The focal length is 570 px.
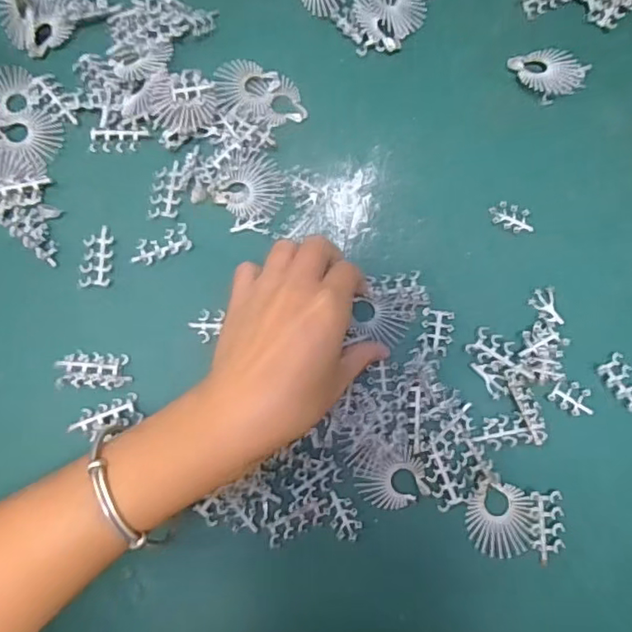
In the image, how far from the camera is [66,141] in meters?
0.38

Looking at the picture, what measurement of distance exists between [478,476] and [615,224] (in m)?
0.19

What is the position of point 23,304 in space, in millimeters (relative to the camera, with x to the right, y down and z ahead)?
(-181, -6, 358)

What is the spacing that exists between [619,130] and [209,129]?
27.4 centimetres

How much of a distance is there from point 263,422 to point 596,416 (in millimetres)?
205

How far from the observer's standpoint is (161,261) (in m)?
0.36

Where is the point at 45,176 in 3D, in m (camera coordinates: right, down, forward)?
(-0.174, -0.089, 0.374)

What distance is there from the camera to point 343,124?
1.274 ft

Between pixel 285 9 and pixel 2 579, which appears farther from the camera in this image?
pixel 285 9

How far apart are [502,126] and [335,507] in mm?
269

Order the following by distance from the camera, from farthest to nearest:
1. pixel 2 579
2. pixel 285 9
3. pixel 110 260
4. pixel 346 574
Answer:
pixel 285 9
pixel 110 260
pixel 346 574
pixel 2 579

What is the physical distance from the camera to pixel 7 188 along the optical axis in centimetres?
36.2

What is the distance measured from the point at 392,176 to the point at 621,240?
0.15 metres

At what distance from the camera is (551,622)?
0.31 metres

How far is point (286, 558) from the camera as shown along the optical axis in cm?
31.9

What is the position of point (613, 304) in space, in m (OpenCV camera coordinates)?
(0.187, -0.007, 0.356)

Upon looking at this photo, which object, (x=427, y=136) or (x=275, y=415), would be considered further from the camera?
(x=427, y=136)

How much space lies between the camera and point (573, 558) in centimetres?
31.8

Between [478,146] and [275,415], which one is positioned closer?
[275,415]

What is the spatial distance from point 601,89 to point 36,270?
391 mm

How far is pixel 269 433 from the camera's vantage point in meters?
0.27

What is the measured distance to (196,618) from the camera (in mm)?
314

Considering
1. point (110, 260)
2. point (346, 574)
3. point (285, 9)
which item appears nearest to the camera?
point (346, 574)
